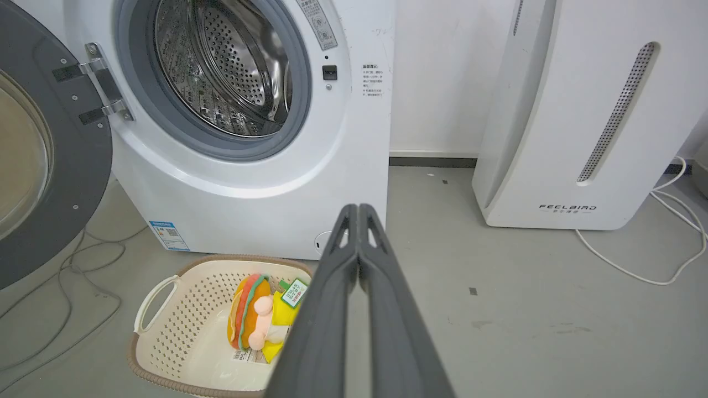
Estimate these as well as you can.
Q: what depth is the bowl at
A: I can't see the bowl here.
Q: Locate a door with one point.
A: column 79, row 158
